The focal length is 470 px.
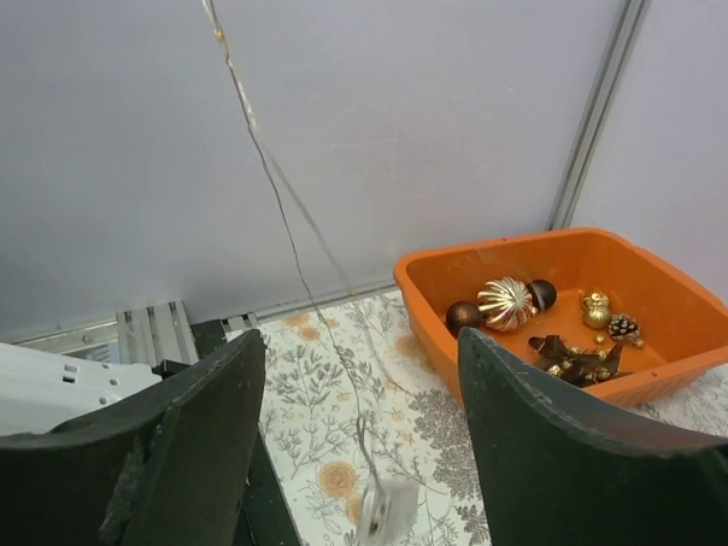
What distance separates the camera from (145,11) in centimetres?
48.8

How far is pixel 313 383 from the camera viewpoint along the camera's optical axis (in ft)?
1.901

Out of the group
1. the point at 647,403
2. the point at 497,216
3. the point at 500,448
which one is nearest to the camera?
the point at 500,448

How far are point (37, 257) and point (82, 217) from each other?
0.075 m

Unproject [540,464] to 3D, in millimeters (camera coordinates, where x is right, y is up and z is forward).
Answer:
(30, -33, 80)

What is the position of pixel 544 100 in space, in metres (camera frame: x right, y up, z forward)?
(0.296, 0.283, 0.776)

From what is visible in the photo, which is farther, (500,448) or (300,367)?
(300,367)

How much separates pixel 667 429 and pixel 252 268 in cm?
67.9

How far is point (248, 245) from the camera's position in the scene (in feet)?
2.262

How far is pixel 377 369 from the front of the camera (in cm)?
60.5

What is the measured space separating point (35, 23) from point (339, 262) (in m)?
0.480

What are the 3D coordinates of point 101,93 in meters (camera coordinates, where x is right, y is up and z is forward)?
(-0.284, 0.195, 0.510)

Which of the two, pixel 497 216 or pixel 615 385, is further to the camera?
pixel 497 216

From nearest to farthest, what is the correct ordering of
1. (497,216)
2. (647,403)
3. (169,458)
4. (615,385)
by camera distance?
(169,458), (615,385), (647,403), (497,216)

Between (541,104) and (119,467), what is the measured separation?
2.759 feet

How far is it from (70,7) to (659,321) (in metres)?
0.793

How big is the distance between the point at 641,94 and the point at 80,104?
804 mm

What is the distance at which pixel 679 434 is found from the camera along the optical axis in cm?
6.5

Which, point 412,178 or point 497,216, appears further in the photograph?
point 497,216

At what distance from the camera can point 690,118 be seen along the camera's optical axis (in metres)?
0.702

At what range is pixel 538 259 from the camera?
71.1cm

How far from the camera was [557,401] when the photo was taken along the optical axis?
0.085 metres

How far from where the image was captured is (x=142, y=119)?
1.773 feet
